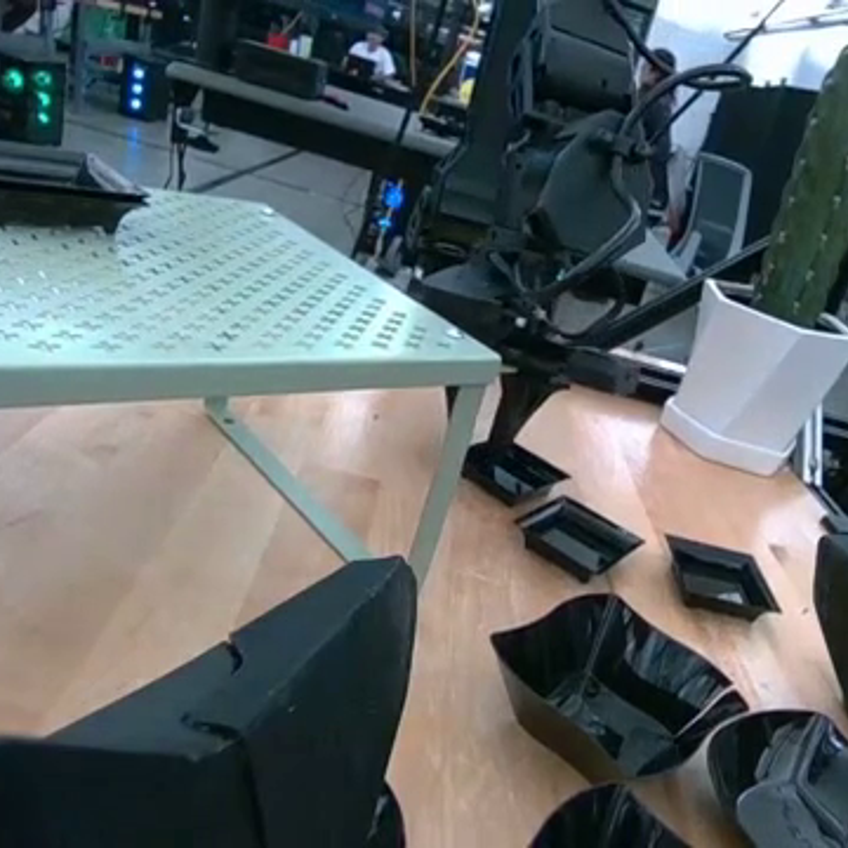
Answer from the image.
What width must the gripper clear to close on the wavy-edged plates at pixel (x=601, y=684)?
Something like 9.2 centimetres.
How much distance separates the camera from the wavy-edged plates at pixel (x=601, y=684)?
It's about 35.9 centimetres away.
